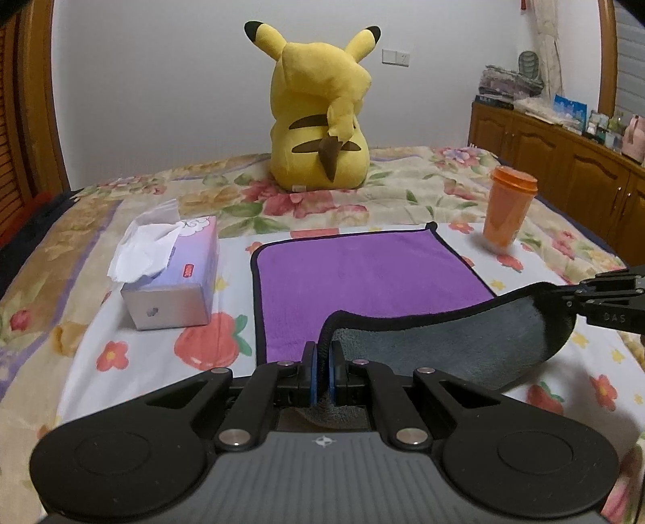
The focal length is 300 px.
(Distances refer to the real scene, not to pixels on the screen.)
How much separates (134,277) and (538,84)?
216.3cm

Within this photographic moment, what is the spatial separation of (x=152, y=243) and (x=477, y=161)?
1059 mm

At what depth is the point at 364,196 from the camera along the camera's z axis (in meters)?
0.631

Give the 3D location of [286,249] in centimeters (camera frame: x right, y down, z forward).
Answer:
(-5.6, -4.2, 42.1)

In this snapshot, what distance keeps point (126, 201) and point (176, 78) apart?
1.047m

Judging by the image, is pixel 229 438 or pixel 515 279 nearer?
pixel 229 438

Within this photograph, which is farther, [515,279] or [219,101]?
[219,101]

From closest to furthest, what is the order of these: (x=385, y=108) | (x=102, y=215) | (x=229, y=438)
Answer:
(x=229, y=438), (x=102, y=215), (x=385, y=108)

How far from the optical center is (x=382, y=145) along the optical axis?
167.7cm

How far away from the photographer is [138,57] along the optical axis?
99.5 cm

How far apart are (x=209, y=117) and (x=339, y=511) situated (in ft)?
5.548

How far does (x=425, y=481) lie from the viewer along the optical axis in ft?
0.147

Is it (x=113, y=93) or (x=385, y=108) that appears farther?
(x=385, y=108)

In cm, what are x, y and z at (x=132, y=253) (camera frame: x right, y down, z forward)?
(-20.9, -2.7, 27.6)

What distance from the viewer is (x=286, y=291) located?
1.136 feet

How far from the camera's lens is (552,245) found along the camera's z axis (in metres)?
0.524

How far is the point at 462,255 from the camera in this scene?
43.6 cm

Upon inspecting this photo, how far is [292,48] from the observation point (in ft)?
1.582

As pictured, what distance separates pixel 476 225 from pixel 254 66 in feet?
4.545

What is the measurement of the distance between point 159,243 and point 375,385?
30.9cm

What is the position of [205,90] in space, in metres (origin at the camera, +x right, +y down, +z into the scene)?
(-0.623, -0.977, 1.239)

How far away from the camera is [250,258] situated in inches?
16.01

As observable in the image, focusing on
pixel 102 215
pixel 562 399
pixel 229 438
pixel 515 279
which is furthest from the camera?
pixel 102 215
